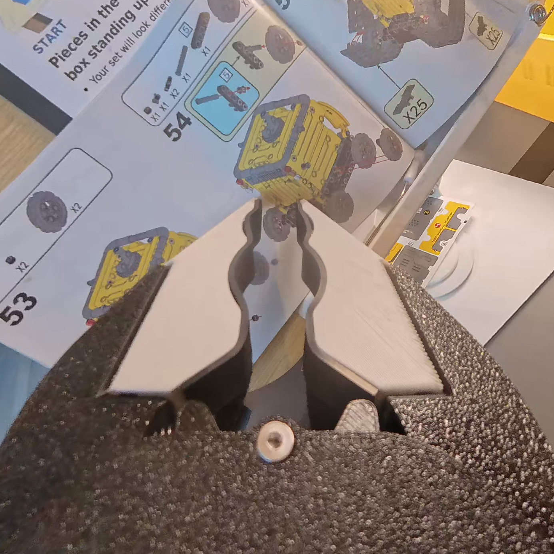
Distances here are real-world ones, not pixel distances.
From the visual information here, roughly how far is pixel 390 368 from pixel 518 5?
212mm

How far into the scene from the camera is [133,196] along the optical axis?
0.133 metres

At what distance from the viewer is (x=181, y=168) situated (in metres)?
0.133

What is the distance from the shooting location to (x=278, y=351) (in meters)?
0.172

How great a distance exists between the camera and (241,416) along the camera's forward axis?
0.361 meters

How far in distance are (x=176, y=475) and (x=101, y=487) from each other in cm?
1.0

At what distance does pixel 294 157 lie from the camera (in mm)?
144

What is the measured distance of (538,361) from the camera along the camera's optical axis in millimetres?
233

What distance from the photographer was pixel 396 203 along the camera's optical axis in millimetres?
156

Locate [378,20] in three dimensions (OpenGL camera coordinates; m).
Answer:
(0.049, 0.124, -0.138)

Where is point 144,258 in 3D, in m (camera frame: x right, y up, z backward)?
(-0.057, 0.010, -0.139)

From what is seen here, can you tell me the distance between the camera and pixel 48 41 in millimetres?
117

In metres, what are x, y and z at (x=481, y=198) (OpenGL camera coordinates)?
(0.199, 0.078, -0.300)

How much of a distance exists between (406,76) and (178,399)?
16.9 centimetres

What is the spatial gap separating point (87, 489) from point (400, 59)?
0.188 metres

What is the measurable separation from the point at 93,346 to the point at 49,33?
5.03 inches

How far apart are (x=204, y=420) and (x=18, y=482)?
0.029 metres

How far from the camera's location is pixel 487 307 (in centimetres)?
26.1
